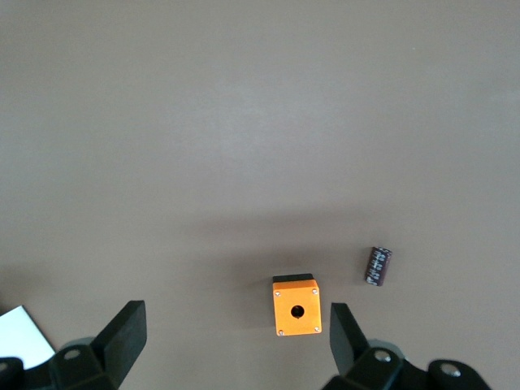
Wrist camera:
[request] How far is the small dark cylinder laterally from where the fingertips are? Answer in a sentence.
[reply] The arm's lateral step to align the jaws with the small dark cylinder is 8.3 inches to the right.
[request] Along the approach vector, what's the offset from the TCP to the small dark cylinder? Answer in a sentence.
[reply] Counting only the direction the gripper points, the small dark cylinder is ahead of the jaw tips by 14.0 inches.
